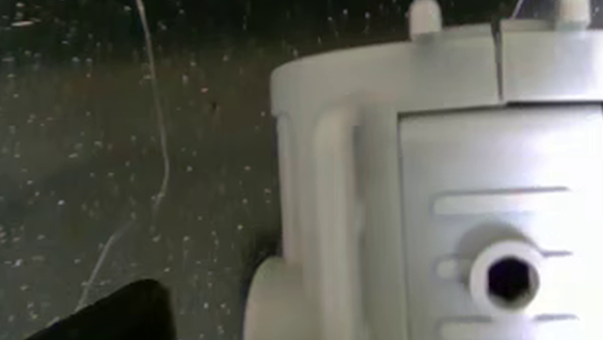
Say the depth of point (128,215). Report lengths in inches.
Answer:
5.2 in
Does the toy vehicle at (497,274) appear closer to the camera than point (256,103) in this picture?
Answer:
Yes
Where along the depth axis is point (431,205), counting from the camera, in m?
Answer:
0.073 m
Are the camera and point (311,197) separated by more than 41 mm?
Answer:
Yes
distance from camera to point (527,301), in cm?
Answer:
6.9 cm
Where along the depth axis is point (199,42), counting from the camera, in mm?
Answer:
128 mm
